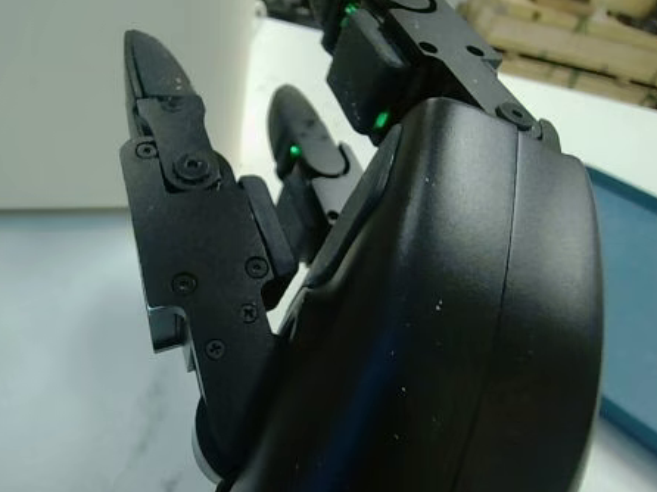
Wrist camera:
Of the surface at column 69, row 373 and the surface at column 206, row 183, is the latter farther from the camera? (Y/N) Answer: N
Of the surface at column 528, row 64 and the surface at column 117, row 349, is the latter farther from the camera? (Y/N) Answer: N
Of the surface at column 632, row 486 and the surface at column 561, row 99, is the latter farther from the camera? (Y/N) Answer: Y
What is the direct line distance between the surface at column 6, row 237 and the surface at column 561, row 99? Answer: 41 cm or so.
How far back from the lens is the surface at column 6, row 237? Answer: Close to 18 cm.
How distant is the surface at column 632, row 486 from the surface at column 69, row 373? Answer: About 19 cm apart.
